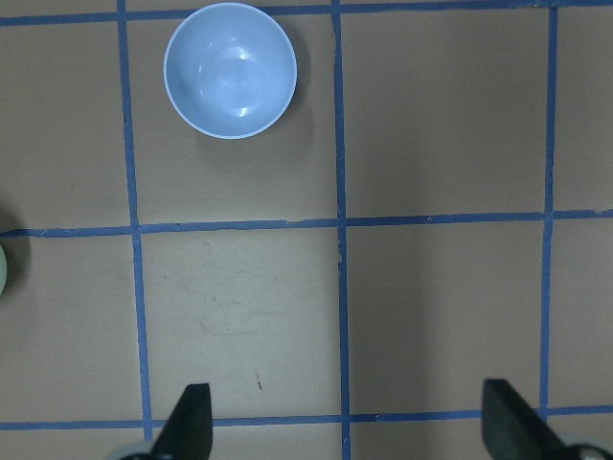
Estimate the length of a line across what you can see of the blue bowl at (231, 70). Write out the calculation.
Real size ≈ 13.7 cm
Edges: (163, 71), (297, 71)
Size in the image = 297 - 163 = 134 px
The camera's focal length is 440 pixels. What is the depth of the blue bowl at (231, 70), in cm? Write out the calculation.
Depth = focal length × real size / size in the image = 440 × 13.7 / 134 = 45.0 cm
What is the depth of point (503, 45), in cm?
50.3
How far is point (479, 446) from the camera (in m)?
0.546
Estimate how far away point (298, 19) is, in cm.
50.1
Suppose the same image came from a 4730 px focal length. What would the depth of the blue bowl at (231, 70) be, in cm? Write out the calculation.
Depth = focal length × real size / size in the image = 4730 × 13.7 / 134 = 483.6 cm
